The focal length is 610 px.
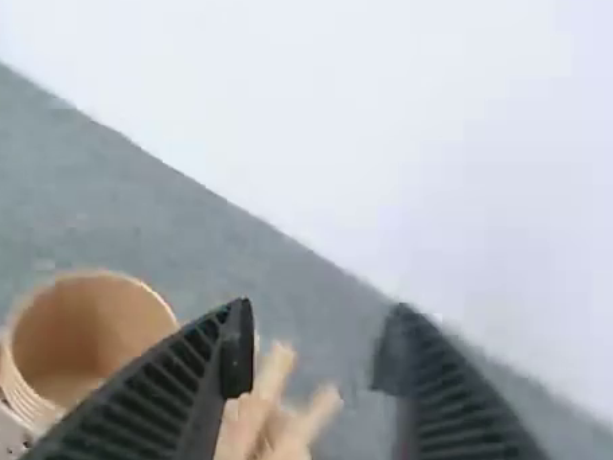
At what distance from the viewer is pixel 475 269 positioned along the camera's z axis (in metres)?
0.583

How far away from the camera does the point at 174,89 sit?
0.607 metres

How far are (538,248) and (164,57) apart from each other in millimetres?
394

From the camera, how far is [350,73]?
1.725 ft

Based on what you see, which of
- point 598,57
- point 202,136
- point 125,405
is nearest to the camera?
point 125,405

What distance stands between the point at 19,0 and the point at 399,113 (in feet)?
1.377

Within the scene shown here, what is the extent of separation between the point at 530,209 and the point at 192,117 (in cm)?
33.4

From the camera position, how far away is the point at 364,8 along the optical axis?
492 mm

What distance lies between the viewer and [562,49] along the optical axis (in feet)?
1.493

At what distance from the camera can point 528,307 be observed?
582mm

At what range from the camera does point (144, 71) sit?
2.004ft

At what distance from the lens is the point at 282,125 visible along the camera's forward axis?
22.87 inches

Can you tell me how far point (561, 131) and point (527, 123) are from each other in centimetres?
2.6

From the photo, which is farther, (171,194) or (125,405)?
(171,194)

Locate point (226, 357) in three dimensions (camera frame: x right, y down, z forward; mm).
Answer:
(-15, 23, 113)

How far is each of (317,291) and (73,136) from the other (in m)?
0.285

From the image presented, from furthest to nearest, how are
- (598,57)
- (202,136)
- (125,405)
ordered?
(202,136)
(598,57)
(125,405)

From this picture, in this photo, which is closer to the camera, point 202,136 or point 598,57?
point 598,57

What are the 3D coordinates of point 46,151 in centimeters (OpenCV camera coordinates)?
(-24.6, -7.4, 56.7)

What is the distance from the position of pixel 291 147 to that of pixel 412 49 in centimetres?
15.4

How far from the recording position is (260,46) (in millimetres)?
545

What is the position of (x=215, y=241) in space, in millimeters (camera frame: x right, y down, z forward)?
(-83, 11, 556)
